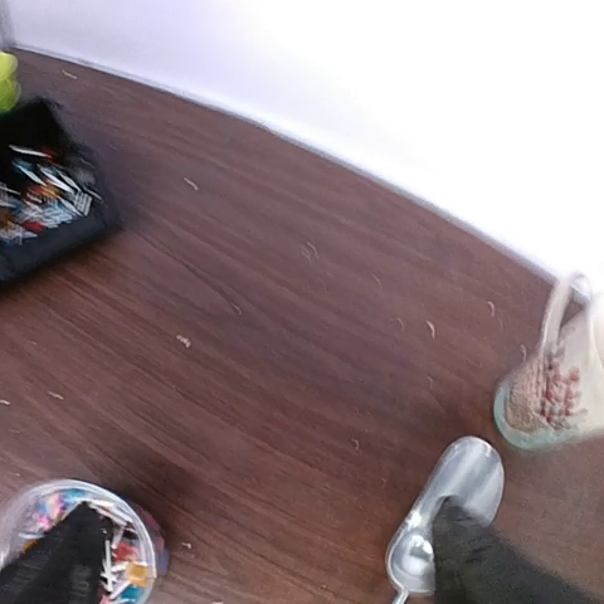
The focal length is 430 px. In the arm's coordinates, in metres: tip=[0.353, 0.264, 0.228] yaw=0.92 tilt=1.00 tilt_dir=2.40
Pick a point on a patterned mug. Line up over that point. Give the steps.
Patterned mug: pixel (587, 383)
Spot straight below the gripper: (226, 541)
Gap right in the image ≈ 0.235 m
Gap up in the image ≈ 0.070 m
Image right, in the arm's axes = (cos(yaw), sin(yaw)) = (cos(0.92), sin(0.92)) = (0.606, 0.796)
Image up, in the arm's axes = (-sin(yaw), cos(yaw)) = (-0.796, 0.606)
Move = gap right × image right + gap up × image up = 0.235 × (0.606, 0.796) + 0.070 × (-0.796, 0.606) = (0.087, 0.229) m
Target = tip + move = (0.353, 0.264) + (0.087, 0.229) = (0.440, 0.493) m
Distance to move = √(0.087² + 0.229²) = 0.245 m
Lined up already (within 0.02 m)? 0.245 ≥ 0.02, so no
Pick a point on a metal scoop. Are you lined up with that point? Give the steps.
Metal scoop: pixel (469, 472)
Spot straight below the gripper: (226, 541)
Gap right in the image ≈ 0.165 m
Gap up in the image ≈ 0.033 m
Image right, in the arm's axes = (cos(yaw), sin(yaw)) = (cos(0.92), sin(0.92)) = (0.606, 0.796)
Image up, in the arm's axes = (-sin(yaw), cos(yaw)) = (-0.796, 0.606)
Move = gap right × image right + gap up × image up = 0.165 × (0.606, 0.796) + 0.033 × (-0.796, 0.606) = (0.074, 0.151) m
Target = tip + move = (0.353, 0.264) + (0.074, 0.151) = (0.427, 0.415) m
Distance to move = √(0.074² + 0.151²) = 0.168 m
Lined up (within 0.02 m)? 0.168 ≥ 0.02, so no
